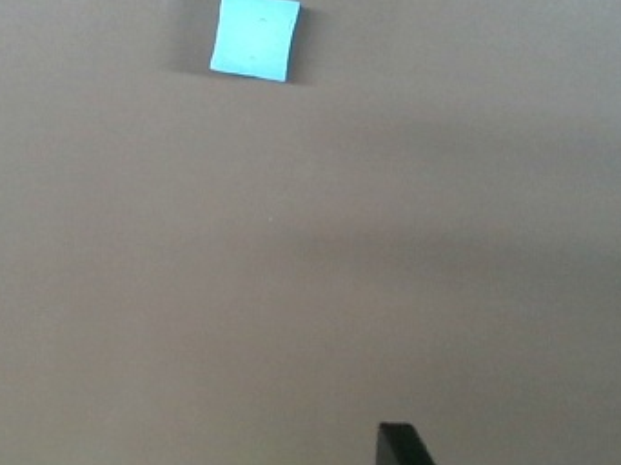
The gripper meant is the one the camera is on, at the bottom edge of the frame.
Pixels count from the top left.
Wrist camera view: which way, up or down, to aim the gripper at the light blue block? Camera frame says up.
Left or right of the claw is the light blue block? It's right for the light blue block.
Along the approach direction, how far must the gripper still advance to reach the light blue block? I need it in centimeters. 39.0 centimetres in the pointing direction.
